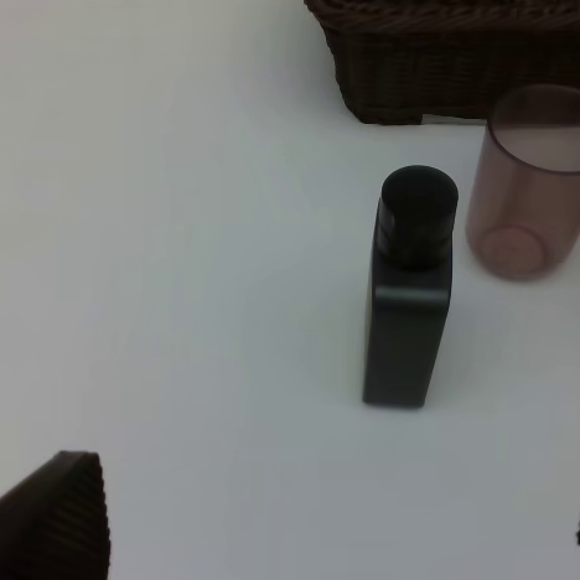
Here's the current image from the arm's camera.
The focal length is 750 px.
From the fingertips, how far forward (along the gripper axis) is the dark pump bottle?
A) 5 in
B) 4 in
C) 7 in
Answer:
C
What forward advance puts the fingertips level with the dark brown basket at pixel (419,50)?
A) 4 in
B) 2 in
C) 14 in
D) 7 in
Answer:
C
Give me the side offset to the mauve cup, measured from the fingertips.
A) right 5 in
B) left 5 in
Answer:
A
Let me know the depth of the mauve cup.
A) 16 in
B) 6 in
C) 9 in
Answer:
A
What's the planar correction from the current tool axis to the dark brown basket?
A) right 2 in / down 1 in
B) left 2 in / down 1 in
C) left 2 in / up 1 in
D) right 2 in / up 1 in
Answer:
D
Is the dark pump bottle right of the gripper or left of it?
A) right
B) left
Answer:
A
